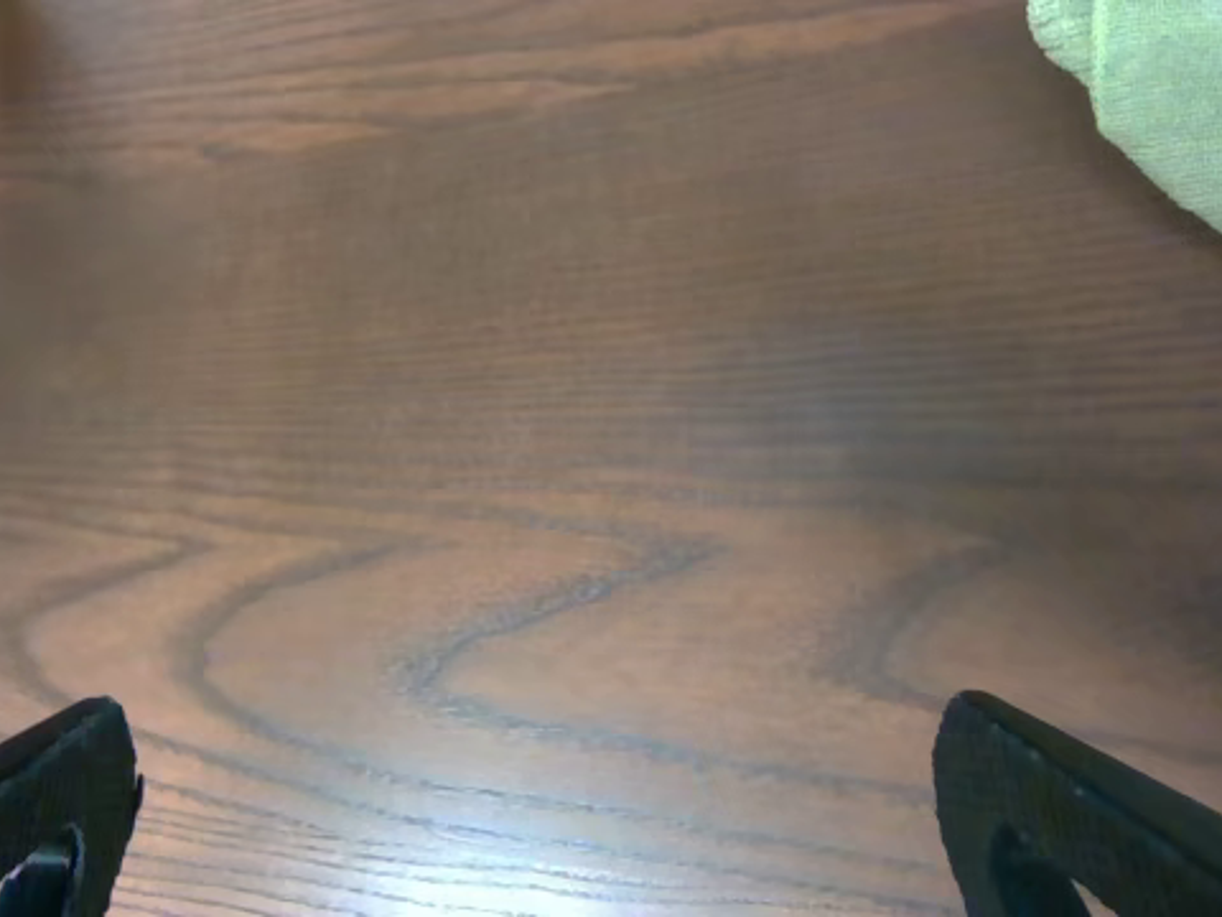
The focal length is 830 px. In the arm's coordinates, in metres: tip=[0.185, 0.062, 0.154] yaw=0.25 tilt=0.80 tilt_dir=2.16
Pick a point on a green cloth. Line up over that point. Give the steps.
Green cloth: at (1210, 75)
Where the gripper would land: (710, 739)
Gap right in the picture ≈ 0.153 m
Gap up in the picture ≈ 0.176 m
Picture right, in the arm's axes = (cos(yaw), sin(yaw)) = (cos(0.25), sin(0.25)) = (0.969, 0.247)
Picture up, in the arm's axes = (-sin(yaw), cos(yaw)) = (-0.247, 0.969)
Move = gap right × picture right + gap up × picture up = 0.153 × (0.969, 0.247) + 0.176 × (-0.247, 0.969) = (0.105, 0.208) m
Goal = tip + move = (0.185, 0.062) + (0.105, 0.208) = (0.290, 0.270) m
Length of the move = √(0.105² + 0.208²) = 0.233 m
Lined up before the move (within 0.02 m)? 0.233 ≥ 0.02, so no
